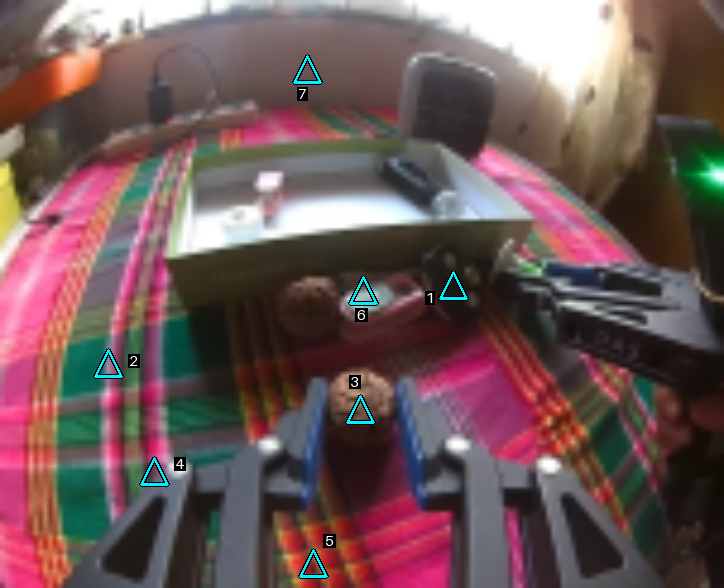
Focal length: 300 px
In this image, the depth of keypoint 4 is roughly 8.9 centimetres.
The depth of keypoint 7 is 47.2 centimetres.
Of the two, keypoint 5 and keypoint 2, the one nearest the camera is keypoint 5.
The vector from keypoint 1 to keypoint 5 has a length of 14.7 centimetres.
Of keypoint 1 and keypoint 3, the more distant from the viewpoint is keypoint 1.
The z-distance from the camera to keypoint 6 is 14.3 centimetres.
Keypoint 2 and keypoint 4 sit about 6.7 centimetres from each other.
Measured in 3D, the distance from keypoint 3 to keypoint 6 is 6.0 centimetres.
